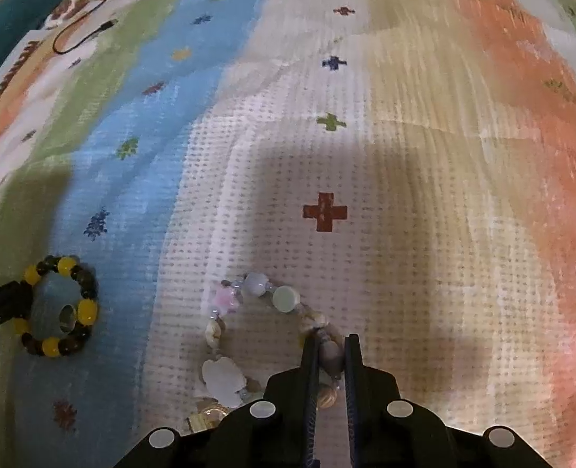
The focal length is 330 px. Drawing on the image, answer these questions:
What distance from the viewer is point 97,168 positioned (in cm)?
20.0

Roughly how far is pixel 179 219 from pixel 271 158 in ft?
0.187

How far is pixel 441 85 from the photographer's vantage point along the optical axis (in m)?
0.177

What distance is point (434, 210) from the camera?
0.141 metres

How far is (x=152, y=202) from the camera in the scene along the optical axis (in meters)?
0.173

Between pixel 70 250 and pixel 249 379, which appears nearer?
pixel 249 379

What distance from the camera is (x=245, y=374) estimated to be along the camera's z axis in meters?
0.124

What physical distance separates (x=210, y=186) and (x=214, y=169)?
11mm

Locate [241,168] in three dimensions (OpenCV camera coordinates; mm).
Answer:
(-25, -34, 169)

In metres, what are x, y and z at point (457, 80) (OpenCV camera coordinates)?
(0.107, -0.106, 0.179)

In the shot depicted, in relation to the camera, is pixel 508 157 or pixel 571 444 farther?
pixel 508 157

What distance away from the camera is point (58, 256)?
0.174 metres

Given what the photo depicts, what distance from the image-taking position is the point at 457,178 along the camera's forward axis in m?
0.147

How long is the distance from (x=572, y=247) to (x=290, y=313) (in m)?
0.149

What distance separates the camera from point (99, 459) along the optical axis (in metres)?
0.118

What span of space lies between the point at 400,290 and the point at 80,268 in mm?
176

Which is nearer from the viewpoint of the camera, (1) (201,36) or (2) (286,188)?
(2) (286,188)
